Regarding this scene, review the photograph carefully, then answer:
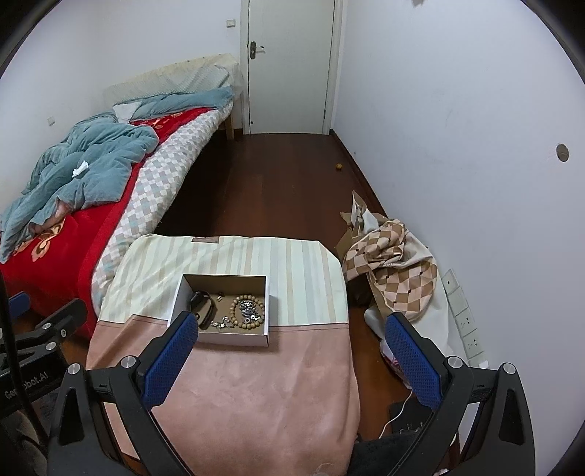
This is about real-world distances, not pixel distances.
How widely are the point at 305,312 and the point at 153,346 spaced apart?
39.5 centimetres

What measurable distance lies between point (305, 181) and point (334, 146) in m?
0.781

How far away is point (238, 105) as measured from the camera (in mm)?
1901

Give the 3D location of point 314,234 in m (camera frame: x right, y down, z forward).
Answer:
(0.130, -0.076, 1.229)

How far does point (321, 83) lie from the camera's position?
1775mm

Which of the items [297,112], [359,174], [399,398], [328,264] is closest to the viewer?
[328,264]

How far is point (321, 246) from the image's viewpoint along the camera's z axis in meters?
0.554

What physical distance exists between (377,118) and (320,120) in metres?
1.099

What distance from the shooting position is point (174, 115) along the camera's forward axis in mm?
1291

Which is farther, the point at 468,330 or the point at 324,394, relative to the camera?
the point at 468,330

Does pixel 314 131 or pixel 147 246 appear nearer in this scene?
pixel 147 246

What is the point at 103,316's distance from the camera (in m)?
0.383

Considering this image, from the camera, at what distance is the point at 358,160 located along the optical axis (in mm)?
1597

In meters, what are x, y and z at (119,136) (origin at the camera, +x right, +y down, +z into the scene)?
(-0.849, -0.557, 0.767)

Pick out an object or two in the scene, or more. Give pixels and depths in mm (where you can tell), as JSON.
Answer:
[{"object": "small open cardboard box", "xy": [224, 337], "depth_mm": 351}, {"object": "wooden bead bracelet", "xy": [234, 315]}, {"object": "black bangle", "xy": [203, 306]}, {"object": "cloth-covered table", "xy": [256, 374], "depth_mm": 361}]

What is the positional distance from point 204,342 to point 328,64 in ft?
7.746

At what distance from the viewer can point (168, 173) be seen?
784 mm

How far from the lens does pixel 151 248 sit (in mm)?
535
